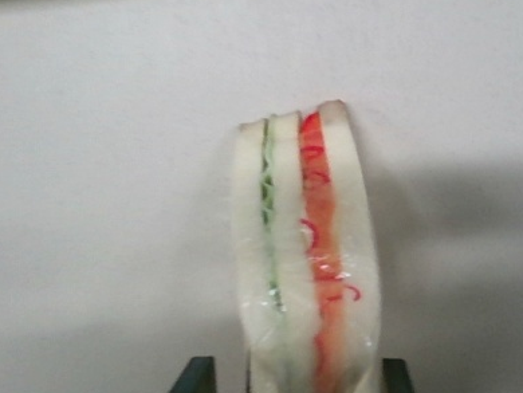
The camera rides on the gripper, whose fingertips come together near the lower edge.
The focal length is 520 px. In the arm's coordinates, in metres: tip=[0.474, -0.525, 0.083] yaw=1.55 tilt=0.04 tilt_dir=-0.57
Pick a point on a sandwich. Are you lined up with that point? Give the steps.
Sandwich: pixel (305, 289)
Where the gripper would land: (300, 381)
Offset right in the picture ≈ 0.002 m
Offset up in the picture ≈ 0.030 m
Picture right, in the arm's axes = (cos(yaw), sin(yaw)) = (cos(1.55), sin(1.55)) = (0.021, 1.000)
Picture up, in the arm's axes = (-sin(yaw), cos(yaw)) = (-1.000, 0.021)
Move = offset right · picture right + offset up · picture up = 0.002 · (0.021, 1.000) + 0.030 · (-1.000, 0.021) = (-0.030, 0.003) m
New position = tip + move = (0.474, -0.525) + (-0.030, 0.003) = (0.444, -0.522) m
Distance to move = √((-0.030)² + 0.003²) = 0.030 m
Lined up (within 0.02 m)? 0.030 ≥ 0.02, so no
